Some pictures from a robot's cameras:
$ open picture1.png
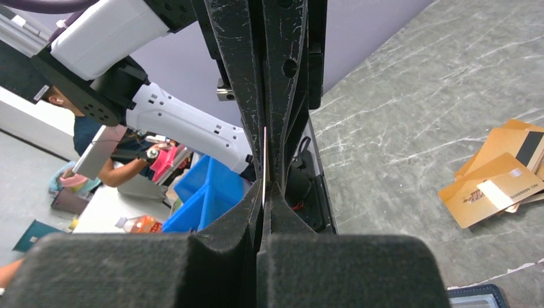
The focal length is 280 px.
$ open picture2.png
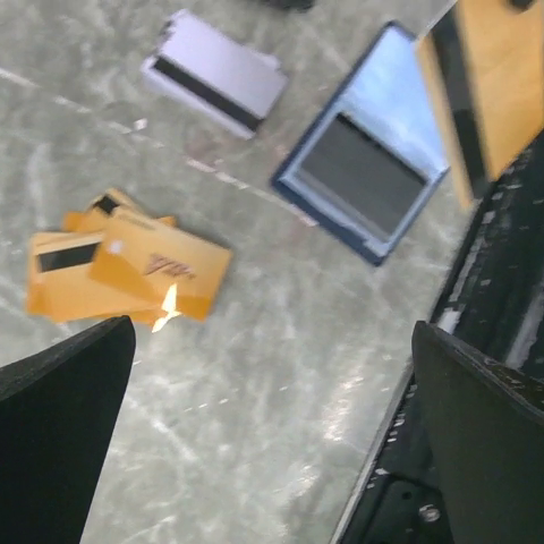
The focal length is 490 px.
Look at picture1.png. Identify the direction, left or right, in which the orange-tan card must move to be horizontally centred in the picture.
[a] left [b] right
[a] left
